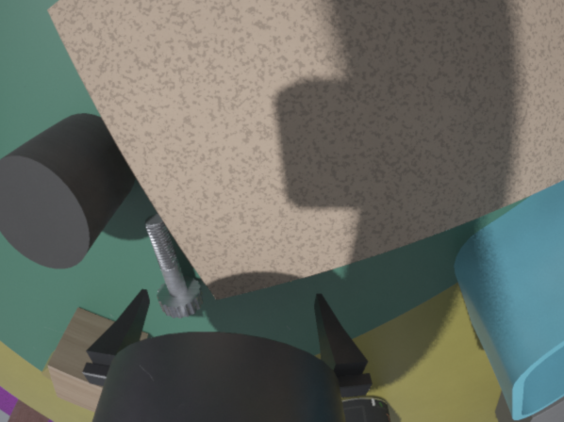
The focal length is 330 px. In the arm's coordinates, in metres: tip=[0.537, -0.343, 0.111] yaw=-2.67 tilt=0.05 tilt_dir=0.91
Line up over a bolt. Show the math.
Bolt: pixel (177, 291)
Where the gripper would land: (235, 268)
Error right in the picture ≈ -0.028 m
Error up in the picture ≈ -0.004 m
Picture right, in the arm's axes = (cos(yaw), sin(yaw)) = (cos(-2.67), sin(-2.67)) = (-0.891, -0.454)
Picture up, in the arm's axes = (-sin(yaw), cos(yaw)) = (0.454, -0.891)
Move = error right · picture right + error up · picture up = -0.028 · (-0.891, -0.454) + (-0.004) · (0.454, -0.891) = (0.023, 0.016) m
Goal = tip + move = (0.537, -0.343) + (0.023, 0.016) = (0.560, -0.327) m
Distance to move = √(0.023² + 0.016²) = 0.028 m
Lined up before the move (within 0.02 m)? 0.028 ≥ 0.02, so no
